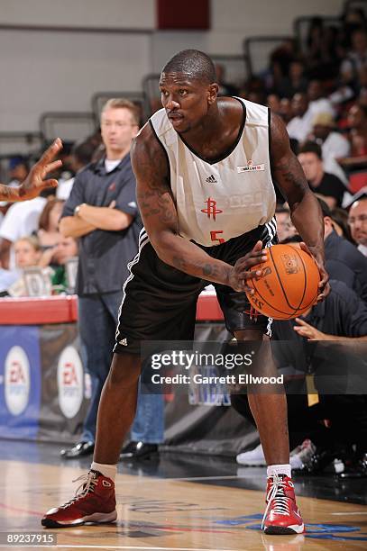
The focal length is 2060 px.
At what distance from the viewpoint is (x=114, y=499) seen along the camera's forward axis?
8103mm

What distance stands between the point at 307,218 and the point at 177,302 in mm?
693

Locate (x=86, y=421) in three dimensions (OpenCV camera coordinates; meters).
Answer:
(-0.60, 0.90, 12.65)

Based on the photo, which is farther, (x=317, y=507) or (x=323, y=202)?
(x=323, y=202)

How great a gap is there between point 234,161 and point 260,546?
1442 millimetres

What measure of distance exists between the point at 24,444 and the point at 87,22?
829 inches

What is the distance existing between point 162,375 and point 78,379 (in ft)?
18.8

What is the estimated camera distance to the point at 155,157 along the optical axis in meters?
7.52

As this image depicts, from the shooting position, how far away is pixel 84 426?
12754mm

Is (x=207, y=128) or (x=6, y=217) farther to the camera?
(x=6, y=217)

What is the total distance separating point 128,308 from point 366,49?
71.4ft

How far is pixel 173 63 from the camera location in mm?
7213

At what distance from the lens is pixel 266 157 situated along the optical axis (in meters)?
7.55

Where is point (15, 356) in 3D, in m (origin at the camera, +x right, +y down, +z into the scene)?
(-1.22, 0.59, 15.00)

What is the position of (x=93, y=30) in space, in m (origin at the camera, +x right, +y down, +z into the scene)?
(-1.54, -4.20, 35.16)

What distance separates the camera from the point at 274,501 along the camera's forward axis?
7416 mm

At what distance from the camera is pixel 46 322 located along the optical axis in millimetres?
14442

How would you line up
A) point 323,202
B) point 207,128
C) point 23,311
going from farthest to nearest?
point 23,311, point 323,202, point 207,128

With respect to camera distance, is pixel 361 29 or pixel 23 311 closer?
pixel 23 311

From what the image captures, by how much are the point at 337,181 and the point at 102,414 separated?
8513 mm

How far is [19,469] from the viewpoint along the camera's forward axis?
1143cm

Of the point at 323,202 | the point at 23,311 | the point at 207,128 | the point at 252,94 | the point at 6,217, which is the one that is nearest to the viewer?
the point at 207,128

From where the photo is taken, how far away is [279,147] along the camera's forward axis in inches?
299
